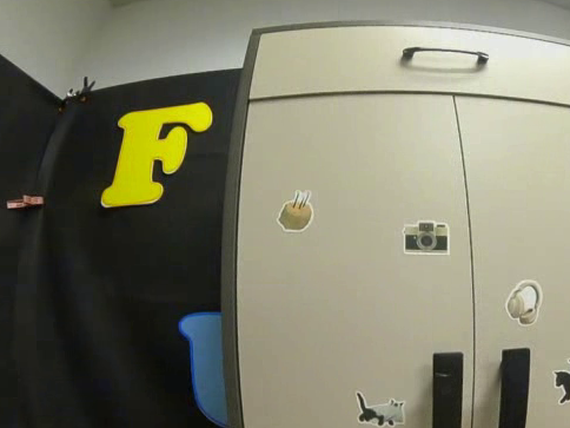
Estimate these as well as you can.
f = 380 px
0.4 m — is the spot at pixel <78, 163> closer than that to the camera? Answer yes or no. No.
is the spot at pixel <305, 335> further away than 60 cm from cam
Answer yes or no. No.
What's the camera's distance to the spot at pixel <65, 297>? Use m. Approximately 0.830 m.
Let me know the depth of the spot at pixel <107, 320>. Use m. Approximately 0.810 m.
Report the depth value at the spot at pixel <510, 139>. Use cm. Approximately 38.8 cm.
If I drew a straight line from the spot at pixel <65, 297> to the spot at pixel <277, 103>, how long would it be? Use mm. Approximately 763 mm.
